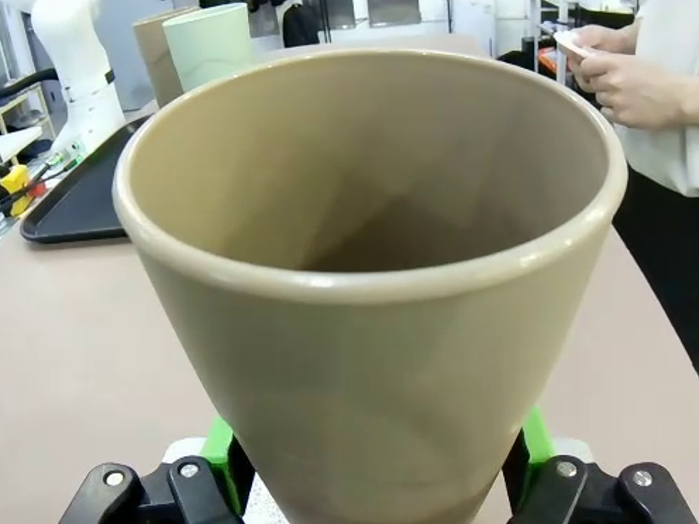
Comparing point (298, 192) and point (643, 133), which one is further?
point (643, 133)

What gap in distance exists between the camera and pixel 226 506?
0.089 metres

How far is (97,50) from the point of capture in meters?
0.851

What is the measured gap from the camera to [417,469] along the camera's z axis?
0.081m

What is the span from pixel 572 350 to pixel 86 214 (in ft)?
1.513

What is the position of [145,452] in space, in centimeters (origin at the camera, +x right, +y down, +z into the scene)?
(-10.7, 10.0, 23.9)

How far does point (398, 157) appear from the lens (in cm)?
12.0

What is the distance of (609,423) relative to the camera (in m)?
0.218

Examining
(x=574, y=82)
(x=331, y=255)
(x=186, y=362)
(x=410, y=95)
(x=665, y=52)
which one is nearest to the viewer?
(x=410, y=95)

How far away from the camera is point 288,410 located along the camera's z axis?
0.233 ft

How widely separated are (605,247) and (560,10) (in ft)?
9.557

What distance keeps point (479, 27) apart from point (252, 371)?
4.363 m

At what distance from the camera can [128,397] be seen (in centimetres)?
27.3

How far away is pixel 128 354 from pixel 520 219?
275 millimetres

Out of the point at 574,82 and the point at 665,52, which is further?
the point at 574,82

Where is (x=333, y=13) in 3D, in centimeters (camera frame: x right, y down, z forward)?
(-14.8, -208.2, 392.4)

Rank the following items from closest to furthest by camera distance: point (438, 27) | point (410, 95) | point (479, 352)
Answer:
point (479, 352) < point (410, 95) < point (438, 27)

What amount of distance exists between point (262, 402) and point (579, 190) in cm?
6.4

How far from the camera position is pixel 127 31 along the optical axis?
12.263ft

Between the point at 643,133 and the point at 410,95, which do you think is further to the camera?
the point at 643,133

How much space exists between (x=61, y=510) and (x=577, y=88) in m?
3.205

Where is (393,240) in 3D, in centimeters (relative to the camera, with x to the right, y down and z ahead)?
(1.2, -0.6, 13.3)

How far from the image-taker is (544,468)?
0.315 ft
